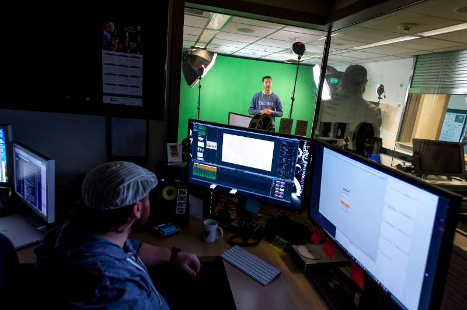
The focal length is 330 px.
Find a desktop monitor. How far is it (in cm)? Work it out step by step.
Position in the image: (248, 162)
Edges: (190, 146), (305, 178)
Apparent size = √((305 − 190)² + (178 − 146)²) = 119 px
Actual size ≈ 57.9 cm
Distance = focal length × actual size / apparent size = 330 × 57.9 / 119 = 160.6 cm
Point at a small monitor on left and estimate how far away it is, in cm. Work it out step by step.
Position in the image: (35, 180)
Edges: (20, 143), (49, 222)
Apparent size = √((49 − 20)² + (222 − 143)²) = 84 px
Actual size ≈ 38.1 cm
Distance = focal length × actual size / apparent size = 330 × 38.1 / 84 = 149.7 cm
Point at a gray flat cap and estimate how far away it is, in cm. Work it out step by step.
Position in the image: (117, 185)
Edges: (82, 192), (156, 178)
Apparent size = √((156 − 82)² + (192 − 178)²) = 75 px
Actual size ≈ 25.8 cm
Distance = focal length × actual size / apparent size = 330 × 25.8 / 75 = 113.5 cm
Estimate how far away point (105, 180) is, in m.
1.106
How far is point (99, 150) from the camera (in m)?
1.858
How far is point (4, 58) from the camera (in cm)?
150.3
